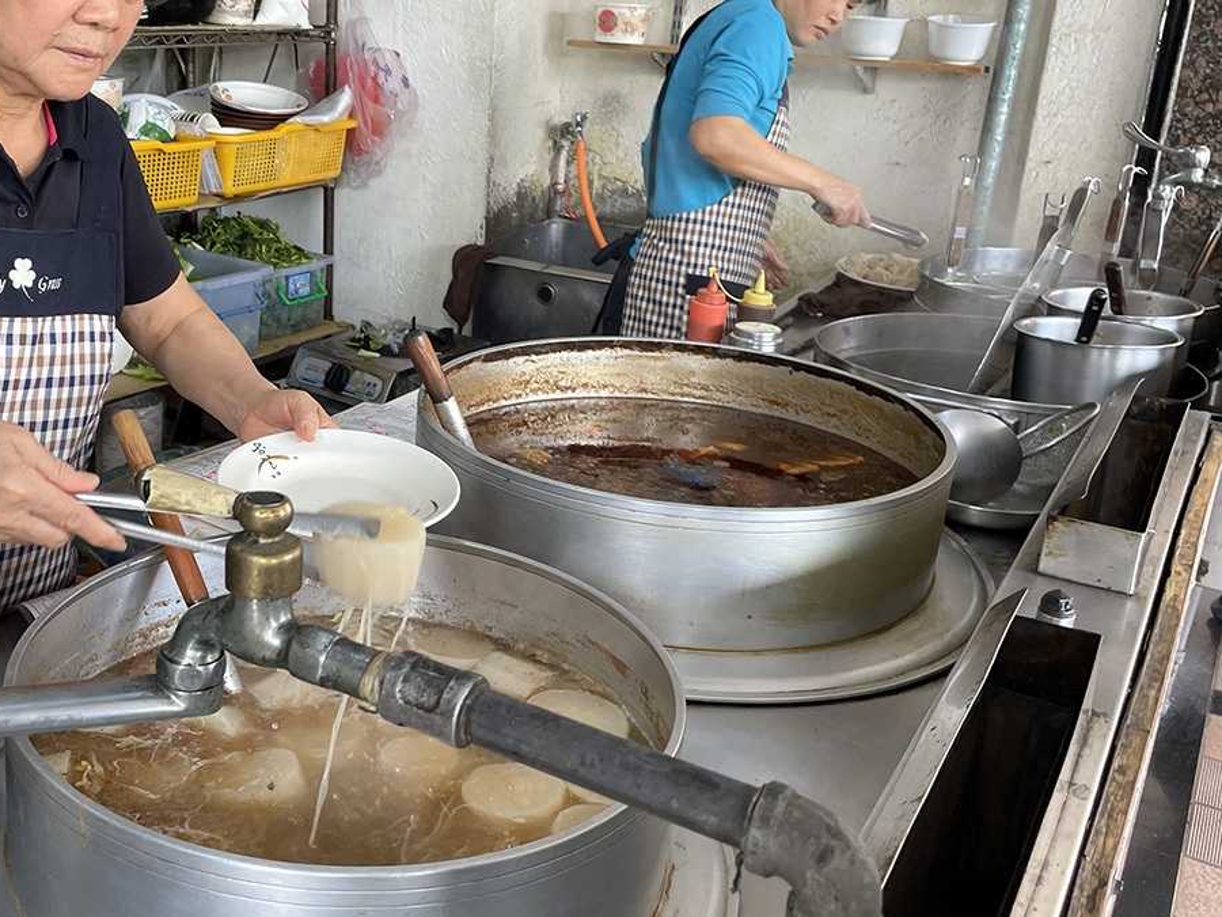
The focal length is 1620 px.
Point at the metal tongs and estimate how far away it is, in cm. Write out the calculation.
Location: (209, 504)
Edges: (75, 495), (378, 530)
Span in pixels = sqrt((378 - 75)^2 + (530 - 495)^2) = 305 px
Actual span ≈ 21.5 cm
Depth = focal length * actual span / span in pixels = 1620 * 21.5 / 305 = 114.2 cm
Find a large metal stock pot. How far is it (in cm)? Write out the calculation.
Location: (710, 544)
Edges: (417, 431), (936, 549)
Span in pixels = sqrt((936 - 417)^2 + (549 - 431)^2) = 532 px
Actual span ≈ 51.7 cm
Depth = focal length * actual span / span in pixels = 1620 * 51.7 / 532 = 157.4 cm
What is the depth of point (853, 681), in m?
1.559
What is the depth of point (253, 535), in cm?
107.3
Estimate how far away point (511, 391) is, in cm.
208.5
